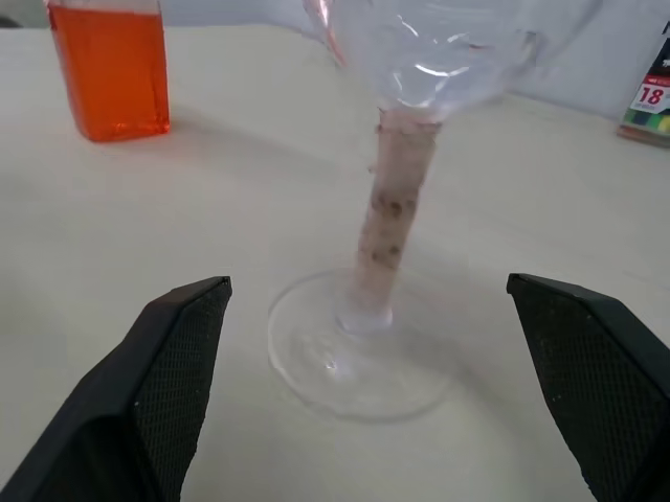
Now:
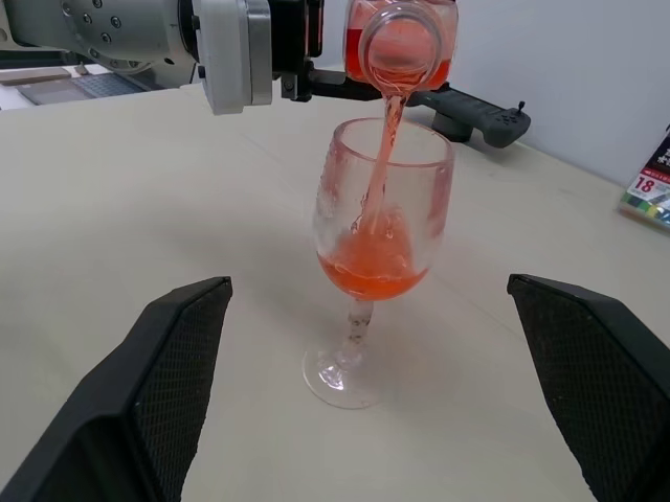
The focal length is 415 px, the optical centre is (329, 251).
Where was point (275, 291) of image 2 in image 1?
[199, 219]
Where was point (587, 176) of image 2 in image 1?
[567, 110]
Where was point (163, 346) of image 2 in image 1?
on the gripper
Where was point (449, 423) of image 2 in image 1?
hidden
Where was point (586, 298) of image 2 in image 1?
on the gripper
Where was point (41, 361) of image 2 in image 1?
out of view
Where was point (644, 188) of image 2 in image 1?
[651, 100]
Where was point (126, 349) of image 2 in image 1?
on the gripper
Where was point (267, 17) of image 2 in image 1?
out of view
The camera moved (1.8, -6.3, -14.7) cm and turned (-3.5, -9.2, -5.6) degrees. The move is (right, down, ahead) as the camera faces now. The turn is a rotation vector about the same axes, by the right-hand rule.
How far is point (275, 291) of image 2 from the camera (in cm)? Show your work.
Match in image 1: (199, 219)
Lens distortion: small
With the camera's turn undone = (199, 219) rotated by (3.5, 9.2, 5.6) degrees = (273, 186)
Parallax in y = 186 - 291 = -105 px
Pixels from centre = 186 - 251 = -65 px
Depth = (focal length * move down - pixels from centre * move ahead) / parallax = (415 * (-6.3) - (-65) * (-14.7)) / (-105) = (-2614.5 - 955.5) / (-105) = -3570 / (-105) = 34.0 cm
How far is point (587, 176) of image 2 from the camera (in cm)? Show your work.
Match in image 1: (567, 110)
Lens distortion: small
With the camera's turn undone = (567, 110) rotated by (3.5, 9.2, 5.6) degrees = (689, 93)
Parallax in x = 689 - 587 = 102 px
Pixels from centre = 689 - 329 = 360 px
Depth = (focal length * move right - pixels from centre * move ahead) / parallax = (415 * 1.8 - 360 * (-14.7)) / 102 = (747 - (-5292)) / 102 = 6039 / 102 = 59.2 cm
